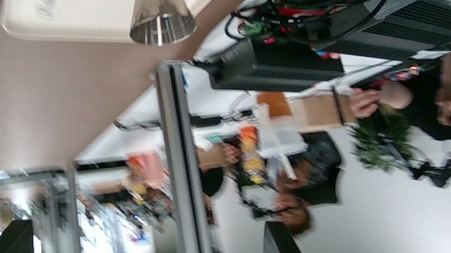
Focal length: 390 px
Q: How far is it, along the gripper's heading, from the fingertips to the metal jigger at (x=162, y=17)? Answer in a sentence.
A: Along where the gripper points, the separation between its tips and the metal jigger at (x=162, y=17) is 109 millimetres.
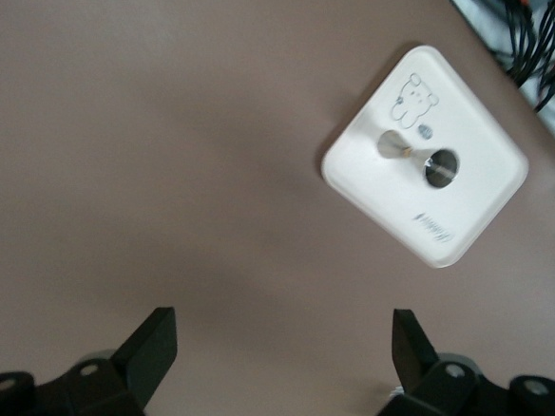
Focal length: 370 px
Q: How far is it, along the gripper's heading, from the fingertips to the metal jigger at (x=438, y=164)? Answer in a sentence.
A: Along where the gripper points, the separation between its tips and the metal jigger at (x=438, y=164) is 248 millimetres.
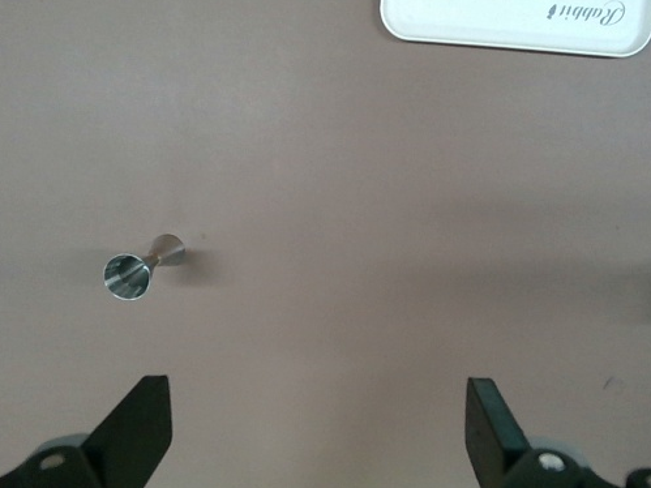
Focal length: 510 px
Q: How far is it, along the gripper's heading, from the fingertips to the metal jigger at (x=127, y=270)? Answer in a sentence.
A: Along where the gripper points, the separation between its tips and the metal jigger at (x=127, y=270) is 360 millimetres.
